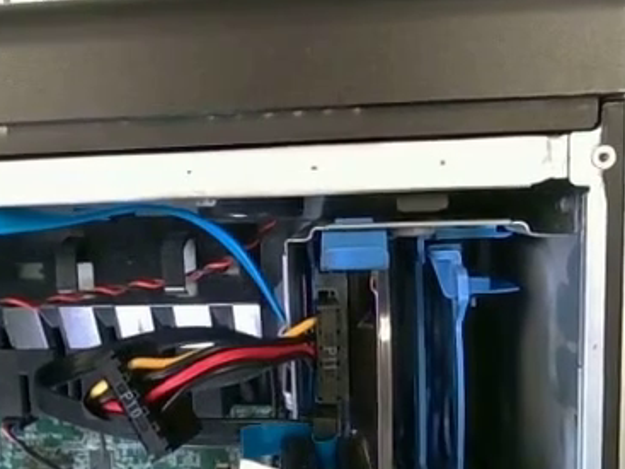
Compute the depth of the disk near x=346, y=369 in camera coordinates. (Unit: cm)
About 17.0 cm from the camera.

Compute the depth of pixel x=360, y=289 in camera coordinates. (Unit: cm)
About 17.1 cm from the camera.

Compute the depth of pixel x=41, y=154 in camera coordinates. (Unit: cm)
About 15.6 cm from the camera.

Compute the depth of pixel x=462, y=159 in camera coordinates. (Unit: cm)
About 14.9 cm from the camera.

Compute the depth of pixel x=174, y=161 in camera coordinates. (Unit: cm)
About 15.2 cm from the camera.

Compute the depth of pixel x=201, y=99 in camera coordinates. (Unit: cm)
About 15.0 cm from the camera.

